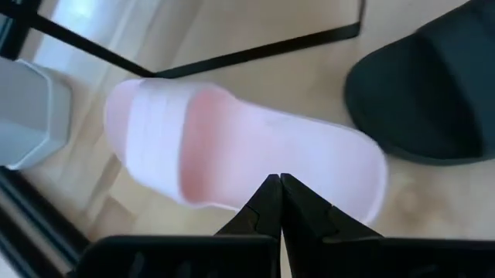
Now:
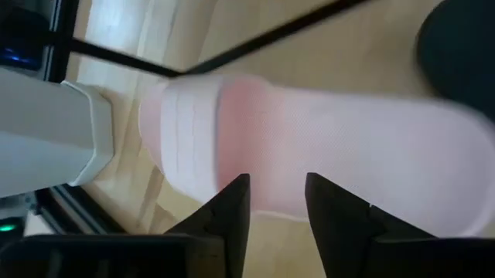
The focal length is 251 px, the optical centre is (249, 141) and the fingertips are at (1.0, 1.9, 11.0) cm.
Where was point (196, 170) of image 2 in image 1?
[159, 163]
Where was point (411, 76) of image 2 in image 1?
[341, 108]
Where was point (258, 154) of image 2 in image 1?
[215, 155]
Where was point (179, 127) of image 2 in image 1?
[148, 122]
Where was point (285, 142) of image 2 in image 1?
[239, 148]
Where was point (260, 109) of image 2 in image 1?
[221, 116]
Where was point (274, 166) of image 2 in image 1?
[227, 167]
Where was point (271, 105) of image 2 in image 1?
[231, 114]
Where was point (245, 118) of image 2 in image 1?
[208, 123]
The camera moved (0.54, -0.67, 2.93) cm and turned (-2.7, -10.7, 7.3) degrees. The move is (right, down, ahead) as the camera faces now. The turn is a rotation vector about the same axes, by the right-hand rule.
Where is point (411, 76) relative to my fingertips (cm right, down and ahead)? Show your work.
In image 1: (341, 108)
Lens distortion: small
With the camera's turn undone = (341, 108) rotated by (2.7, 10.7, -7.3) degrees = (393, 76)
Shift in x = 393 - 411 = -18 px
Pixels from centre = 393 - 249 = 144 px
Depth = (focal length × move right - pixels from centre × move ahead) / shift = (251 × 0.54 - 144 × 2.93) / (-18) = (135.54 - 421.92) / (-18) = -286.38 / (-18) = 15.9 cm
Right of the camera ≈ 10.4 cm
Down from the camera ≈ -4.2 cm
From the fingertips = (right, down, depth) - fingertips = (10.4, -4.2, 15.9) - (1.0, 1.9, 11.0) = (9.4, -6.1, 4.9) cm
Would closing now pinch that exact spot? no
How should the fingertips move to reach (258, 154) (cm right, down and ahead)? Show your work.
In image 1: (215, 155)
Lens distortion: small
With the camera's turn undone = (215, 155) rotated by (2.7, 10.7, -7.3) degrees = (263, 144)
Shift in y = 144 - 154 = -10 px
Pixels from centre = 144 - 141 = 3 px
Depth = (focal length × move down - pixels from centre × move ahead) / shift = (251 × (-0.67) - 3 × 2.93) / (-10) = (-168.17 - 8.79) / (-10) = -176.96 / (-10) = 17.7 cm
Right of the camera = (x - centre x) × depth / focal length = (258 - 249) × 17.7 / 251 = 0.6 cm
Down from the camera = (y - centre y) × depth / focal length = (154 - 141) × 17.7 / 251 = 0.9 cm
From the fingertips = (right, down, depth) - fingertips = (0.6, 0.9, 17.7) - (1.0, 1.9, 11.0) = (-0.4, -1.0, 6.7) cm
Would closing now pinch that exact spot? no
